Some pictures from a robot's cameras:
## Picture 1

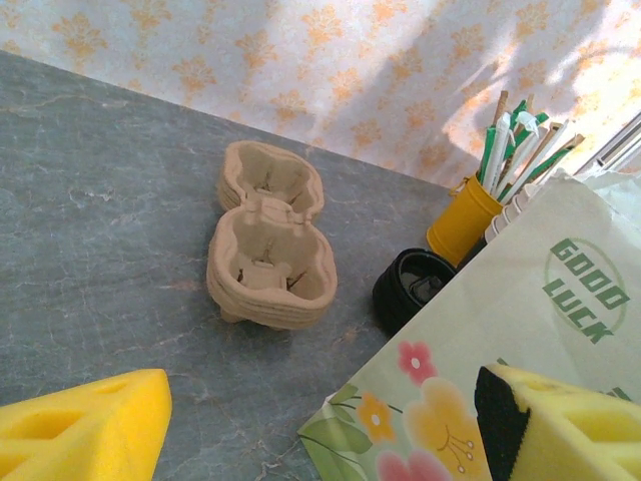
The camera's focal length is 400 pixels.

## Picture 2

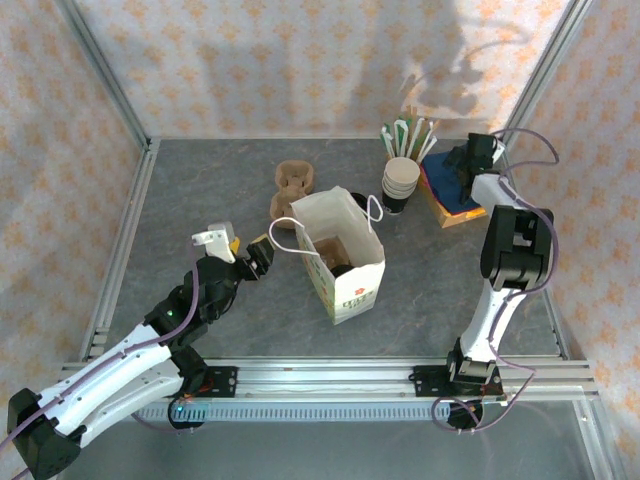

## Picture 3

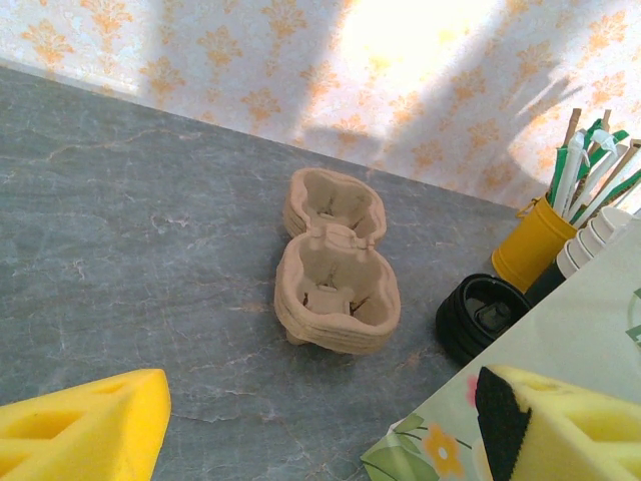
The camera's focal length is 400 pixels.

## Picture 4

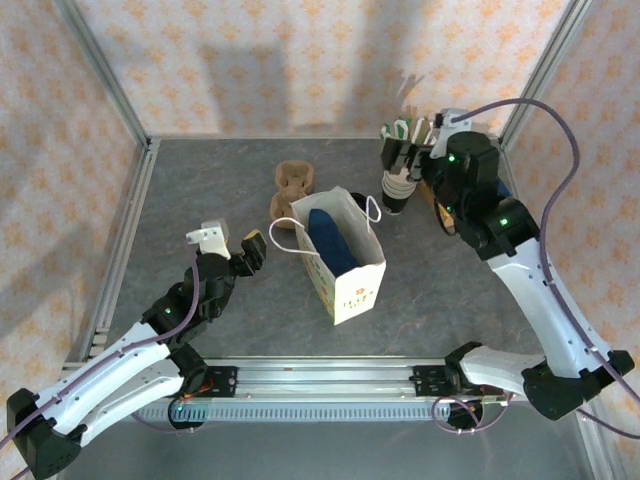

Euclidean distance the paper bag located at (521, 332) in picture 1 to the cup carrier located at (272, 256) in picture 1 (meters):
0.249
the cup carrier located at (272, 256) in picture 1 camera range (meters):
0.371
